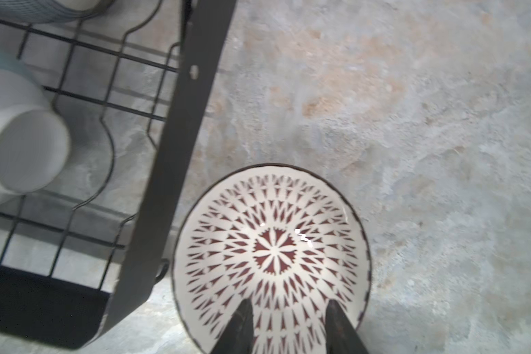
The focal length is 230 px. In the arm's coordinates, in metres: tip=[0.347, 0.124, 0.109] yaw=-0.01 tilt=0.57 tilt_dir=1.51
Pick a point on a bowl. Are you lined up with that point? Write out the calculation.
Bowl: at (272, 260)
Spot straight below the gripper: (289, 263)
Error right in the image ≈ -0.013 m
Error up in the image ≈ 0.002 m
Image right, in the arm's axes = (cos(yaw), sin(yaw)) = (cos(-0.01), sin(-0.01)) = (1.000, -0.010)
Image up, in the arm's axes = (-sin(yaw), cos(yaw)) = (0.010, 1.000)
Move = error right * image right + error up * image up = -0.013 * (1.000, -0.010) + 0.002 * (0.010, 1.000) = (-0.013, 0.002) m
Goal = tip + move = (0.347, 0.124) + (-0.013, 0.002) = (0.334, 0.126) m
Distance to move = sqrt((-0.013)^2 + 0.002^2) = 0.013 m
Lined up (within 0.02 m)? 0.013 < 0.02, so yes
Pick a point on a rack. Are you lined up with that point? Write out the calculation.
Rack: at (176, 153)
Spot straight below the gripper: (289, 263)
Error right in the image ≈ -0.077 m
Error up in the image ≈ 0.073 m
Image right, in the arm's axes = (cos(yaw), sin(yaw)) = (cos(-0.01), sin(-0.01)) = (1.000, -0.010)
Image up, in the arm's axes = (-sin(yaw), cos(yaw)) = (0.010, 1.000)
Move = error right * image right + error up * image up = -0.077 * (1.000, -0.010) + 0.073 * (0.010, 1.000) = (-0.076, 0.074) m
Goal = tip + move = (0.347, 0.124) + (-0.076, 0.074) = (0.271, 0.198) m
Distance to move = sqrt((-0.076)^2 + 0.074^2) = 0.106 m
Lined up (within 0.02 m)? 0.106 >= 0.02, so no
